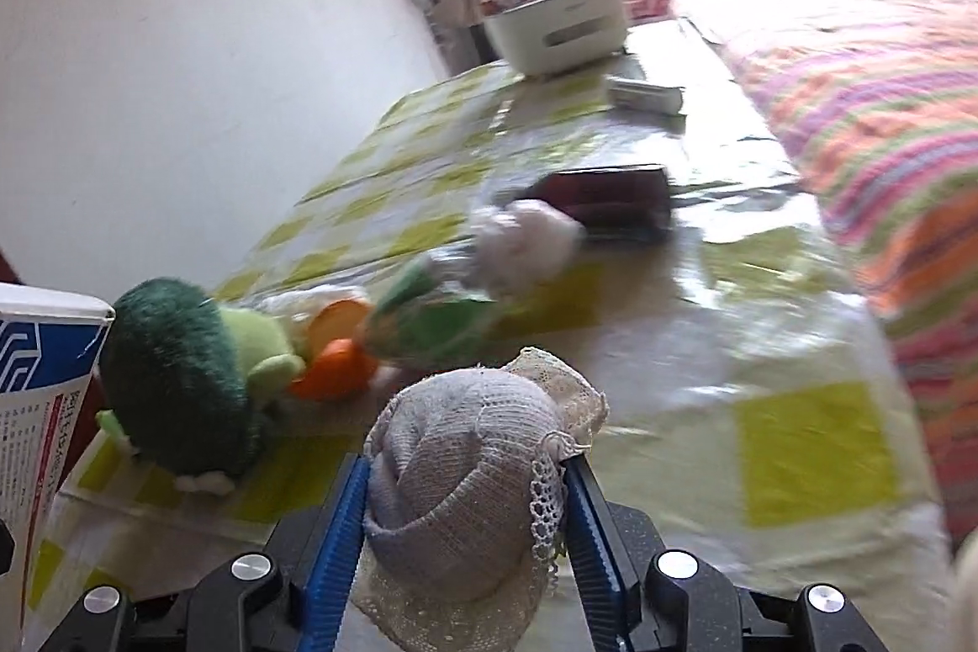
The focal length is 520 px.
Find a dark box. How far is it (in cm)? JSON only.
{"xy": [613, 196], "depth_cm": 27.1}
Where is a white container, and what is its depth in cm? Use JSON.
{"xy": [558, 23], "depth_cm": 61.2}
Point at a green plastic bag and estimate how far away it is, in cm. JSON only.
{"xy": [448, 314], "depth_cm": 22.8}
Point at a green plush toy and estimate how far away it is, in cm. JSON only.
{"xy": [179, 373], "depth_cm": 20.8}
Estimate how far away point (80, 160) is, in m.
0.535
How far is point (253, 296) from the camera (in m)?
0.463
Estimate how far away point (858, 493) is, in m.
0.126
